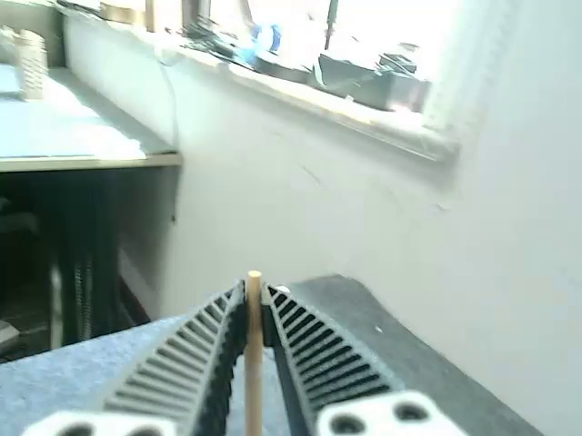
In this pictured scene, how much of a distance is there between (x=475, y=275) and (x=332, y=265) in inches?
9.27

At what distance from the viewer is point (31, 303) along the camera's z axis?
1217mm

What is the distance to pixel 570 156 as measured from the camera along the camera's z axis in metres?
0.44

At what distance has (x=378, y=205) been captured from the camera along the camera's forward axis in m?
0.62

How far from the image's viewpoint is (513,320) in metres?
0.51

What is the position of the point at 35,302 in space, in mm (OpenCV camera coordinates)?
(-759, 242, 1229)

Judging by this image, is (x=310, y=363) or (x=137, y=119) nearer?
(x=310, y=363)

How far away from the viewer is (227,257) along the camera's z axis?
0.92 meters

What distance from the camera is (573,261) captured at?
0.45 metres

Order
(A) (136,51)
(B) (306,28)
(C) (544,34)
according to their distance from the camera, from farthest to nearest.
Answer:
(A) (136,51) → (B) (306,28) → (C) (544,34)

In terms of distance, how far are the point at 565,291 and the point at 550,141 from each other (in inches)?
6.62

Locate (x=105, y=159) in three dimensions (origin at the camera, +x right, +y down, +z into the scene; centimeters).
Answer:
(-38.9, -13.0, 86.8)

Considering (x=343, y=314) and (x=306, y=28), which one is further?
(x=306, y=28)

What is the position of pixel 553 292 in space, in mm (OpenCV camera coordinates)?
(300, 82, 470)

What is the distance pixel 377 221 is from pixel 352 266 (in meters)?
0.09

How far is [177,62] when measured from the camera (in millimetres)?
980

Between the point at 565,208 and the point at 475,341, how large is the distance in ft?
0.67

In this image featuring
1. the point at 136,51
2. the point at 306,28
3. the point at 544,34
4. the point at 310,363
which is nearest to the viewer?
the point at 310,363

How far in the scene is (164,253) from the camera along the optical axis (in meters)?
1.13

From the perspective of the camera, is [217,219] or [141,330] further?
[217,219]

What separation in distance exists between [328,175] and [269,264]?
0.23 meters

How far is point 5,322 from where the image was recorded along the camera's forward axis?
1.12 metres

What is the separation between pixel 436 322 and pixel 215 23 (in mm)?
909
